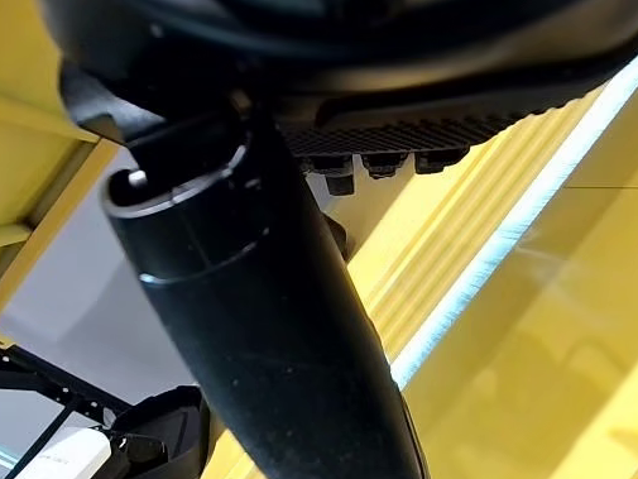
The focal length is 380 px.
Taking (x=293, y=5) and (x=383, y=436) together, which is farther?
(x=383, y=436)

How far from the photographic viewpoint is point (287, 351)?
0.066 m

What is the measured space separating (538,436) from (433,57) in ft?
1.770

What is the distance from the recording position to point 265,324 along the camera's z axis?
2.53 inches

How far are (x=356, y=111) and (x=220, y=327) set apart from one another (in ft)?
0.138

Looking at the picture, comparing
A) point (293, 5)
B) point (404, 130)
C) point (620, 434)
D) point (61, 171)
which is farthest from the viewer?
point (61, 171)

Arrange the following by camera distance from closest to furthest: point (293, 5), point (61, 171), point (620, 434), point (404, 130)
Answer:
1. point (293, 5)
2. point (404, 130)
3. point (620, 434)
4. point (61, 171)

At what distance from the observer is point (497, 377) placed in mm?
545

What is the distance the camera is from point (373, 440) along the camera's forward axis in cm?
7.6

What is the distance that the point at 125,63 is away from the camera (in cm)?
5.4

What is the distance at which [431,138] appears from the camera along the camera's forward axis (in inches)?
2.92

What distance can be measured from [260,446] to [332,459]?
0.048 ft

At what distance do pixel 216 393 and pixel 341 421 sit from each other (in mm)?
24

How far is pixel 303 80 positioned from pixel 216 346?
44mm

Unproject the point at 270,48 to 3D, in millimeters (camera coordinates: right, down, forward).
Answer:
(-6, -25, 51)

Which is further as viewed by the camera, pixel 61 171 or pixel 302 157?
pixel 61 171

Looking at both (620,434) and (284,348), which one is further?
(620,434)

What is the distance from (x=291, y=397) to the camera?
0.228ft

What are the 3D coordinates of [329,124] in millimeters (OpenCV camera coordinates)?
(2, -20, 67)

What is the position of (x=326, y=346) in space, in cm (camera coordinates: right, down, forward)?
(0.1, 1.9, 6.8)

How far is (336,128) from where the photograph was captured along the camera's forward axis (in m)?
0.069

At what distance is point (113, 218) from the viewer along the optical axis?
60 millimetres
